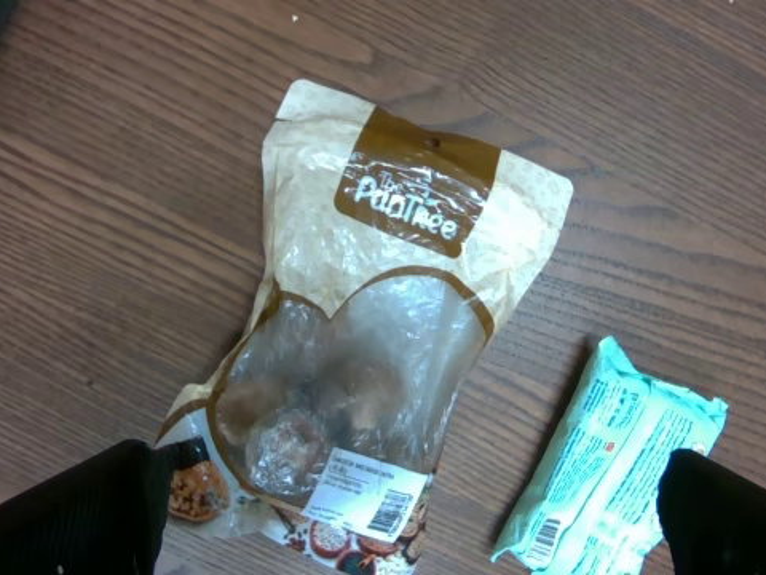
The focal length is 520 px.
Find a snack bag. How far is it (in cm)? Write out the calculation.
Position in the image: (415, 216)
Opposite edges: (285, 544), (431, 133)
Span in the image = √((431 - 285)² + (544 - 133)²) = 436 px
Physical span ≈ 20.8 cm
Distance from the camera = focal length × physical span / span in the image = 520 × 20.8 / 436 = 24.8 cm
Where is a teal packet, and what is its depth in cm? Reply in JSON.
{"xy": [583, 529], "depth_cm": 26.3}
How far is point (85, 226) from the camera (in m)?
0.259
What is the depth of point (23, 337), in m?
0.257
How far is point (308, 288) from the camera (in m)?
0.235
